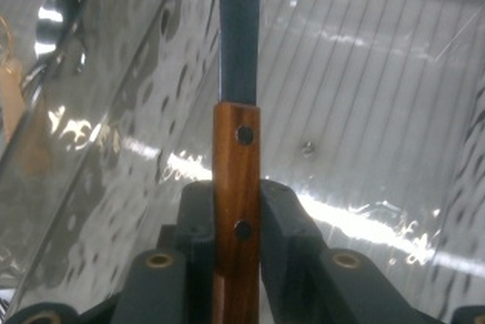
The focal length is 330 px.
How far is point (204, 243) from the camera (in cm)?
6.8
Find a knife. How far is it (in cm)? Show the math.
Location: (235, 185)
Edges: (213, 183), (260, 184)
Size in the image = sqrt((260 - 213)^2 + (184 - 183)^2) = 47 px
Real size ≈ 1.2 cm
Distance from the camera = focal length * real size / size in the image = 330 * 1.2 / 47 = 8.4 cm
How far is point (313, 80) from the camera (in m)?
0.199
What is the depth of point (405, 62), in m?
0.192
